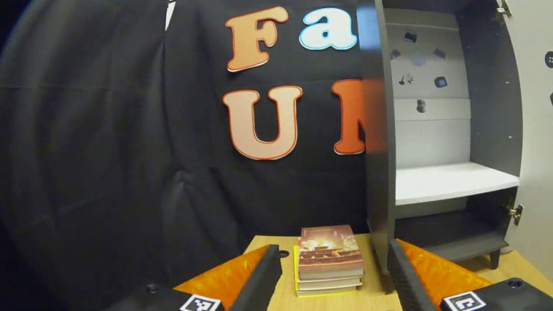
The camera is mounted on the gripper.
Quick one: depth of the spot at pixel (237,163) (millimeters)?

~957mm

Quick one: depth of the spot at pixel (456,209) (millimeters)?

~609mm

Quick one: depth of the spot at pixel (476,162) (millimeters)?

~548mm

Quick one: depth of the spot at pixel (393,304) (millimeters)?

~429mm

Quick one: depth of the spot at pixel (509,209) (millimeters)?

~356mm

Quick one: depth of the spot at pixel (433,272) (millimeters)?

~84mm

